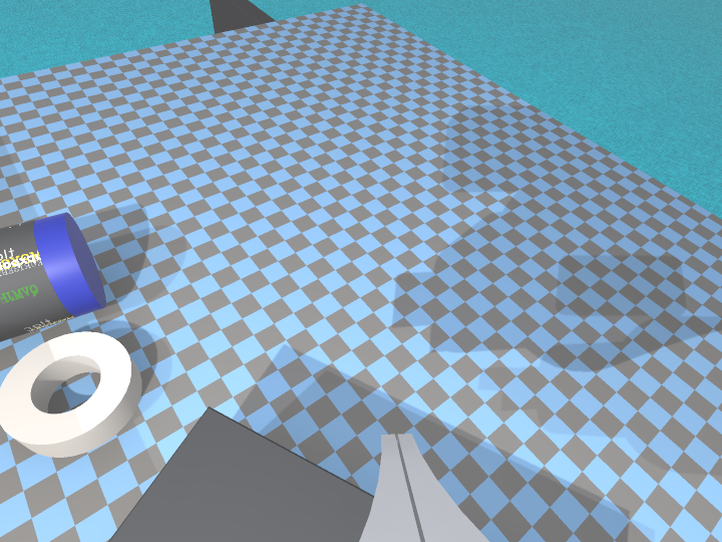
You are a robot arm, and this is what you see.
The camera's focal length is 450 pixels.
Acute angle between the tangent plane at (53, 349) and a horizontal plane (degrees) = 0
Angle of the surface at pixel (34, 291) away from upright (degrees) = 29
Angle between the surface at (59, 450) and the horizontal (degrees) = 90
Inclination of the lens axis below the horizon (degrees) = 50
